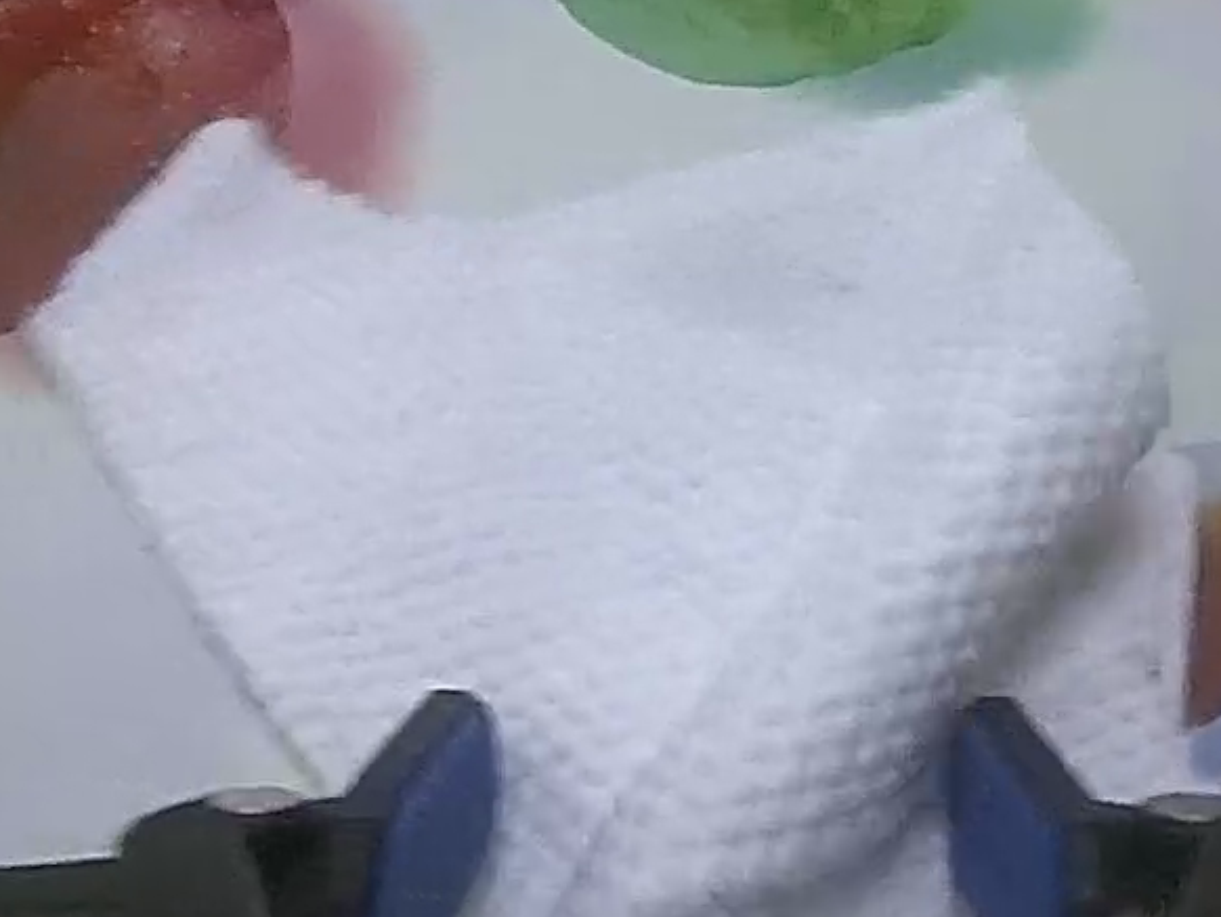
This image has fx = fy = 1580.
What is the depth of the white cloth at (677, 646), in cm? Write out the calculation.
True size ≈ 11.1 cm
Edge pixels: (228, 665), (1195, 625)
Size in the image = √((1195 - 228)² + (665 - 625)²) = 968 px
Distance = focal length · true size / size in the image = 1580 · 11.1 / 968 = 18.1 cm
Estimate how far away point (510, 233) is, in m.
0.207
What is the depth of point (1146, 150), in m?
0.230
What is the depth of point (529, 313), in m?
0.192
